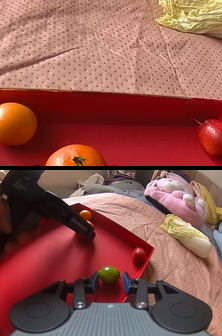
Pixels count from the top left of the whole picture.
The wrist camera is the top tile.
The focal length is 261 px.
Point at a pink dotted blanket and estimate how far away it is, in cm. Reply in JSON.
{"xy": [53, 34], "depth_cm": 27.4}
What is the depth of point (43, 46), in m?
0.257
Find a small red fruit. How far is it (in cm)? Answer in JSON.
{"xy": [214, 136], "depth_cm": 19.0}
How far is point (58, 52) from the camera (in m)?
0.256
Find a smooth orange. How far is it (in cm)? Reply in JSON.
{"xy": [13, 122], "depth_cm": 16.9}
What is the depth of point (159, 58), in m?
0.275
